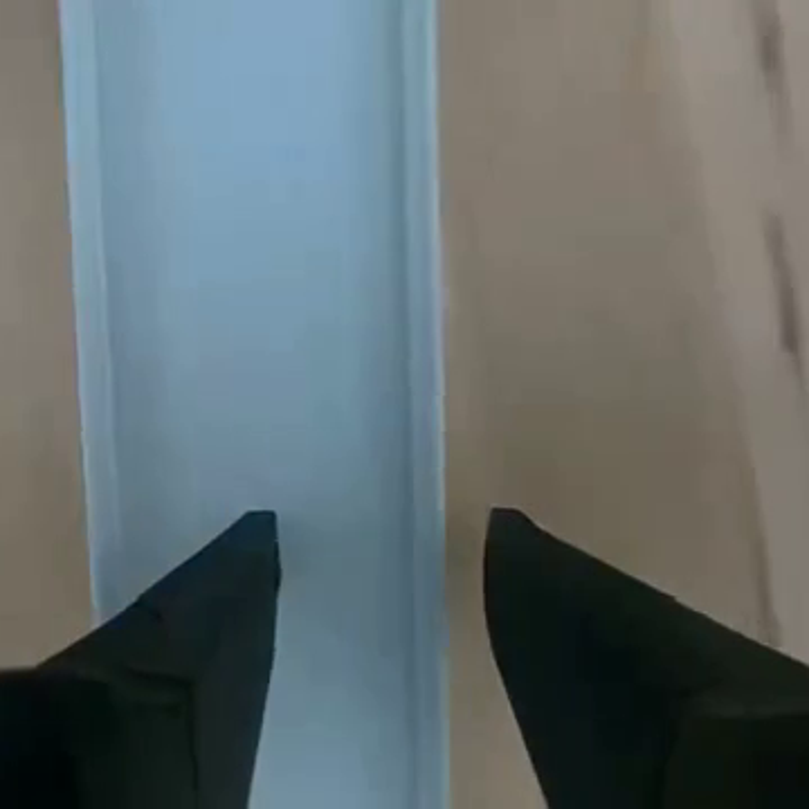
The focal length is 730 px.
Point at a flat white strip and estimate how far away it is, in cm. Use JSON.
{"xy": [250, 293], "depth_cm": 11.2}
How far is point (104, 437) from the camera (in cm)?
11.1
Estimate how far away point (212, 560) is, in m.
0.085
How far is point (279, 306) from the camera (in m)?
0.113
